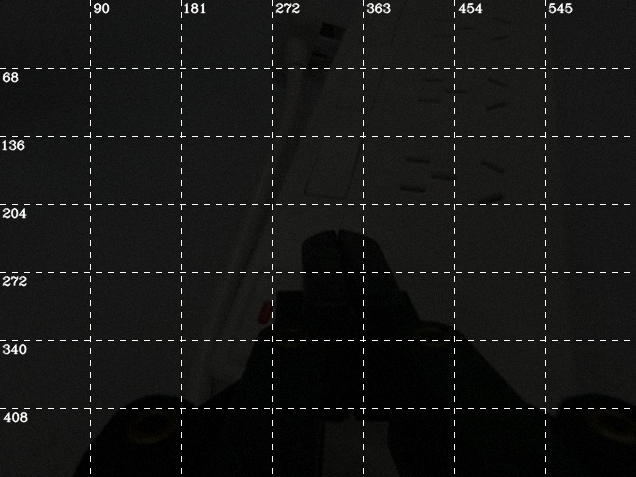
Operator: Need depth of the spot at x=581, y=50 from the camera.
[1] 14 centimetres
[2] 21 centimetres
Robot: [2]
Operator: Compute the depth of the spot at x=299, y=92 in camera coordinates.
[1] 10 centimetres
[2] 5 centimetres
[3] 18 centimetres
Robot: [3]
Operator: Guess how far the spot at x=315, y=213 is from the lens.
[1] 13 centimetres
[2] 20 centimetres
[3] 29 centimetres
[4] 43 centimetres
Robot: [1]
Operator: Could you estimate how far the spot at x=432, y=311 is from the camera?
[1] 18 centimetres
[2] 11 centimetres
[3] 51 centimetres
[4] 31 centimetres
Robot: [2]
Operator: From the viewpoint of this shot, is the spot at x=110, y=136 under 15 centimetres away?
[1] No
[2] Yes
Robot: [1]
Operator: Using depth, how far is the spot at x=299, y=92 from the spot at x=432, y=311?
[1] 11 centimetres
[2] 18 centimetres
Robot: [1]
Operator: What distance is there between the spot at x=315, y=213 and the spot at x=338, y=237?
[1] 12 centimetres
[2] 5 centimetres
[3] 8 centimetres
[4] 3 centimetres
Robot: [4]
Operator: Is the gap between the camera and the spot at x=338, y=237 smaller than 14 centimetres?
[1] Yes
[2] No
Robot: [1]
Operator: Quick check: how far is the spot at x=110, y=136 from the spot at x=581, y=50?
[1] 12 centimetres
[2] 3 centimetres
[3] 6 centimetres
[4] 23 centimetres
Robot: [4]
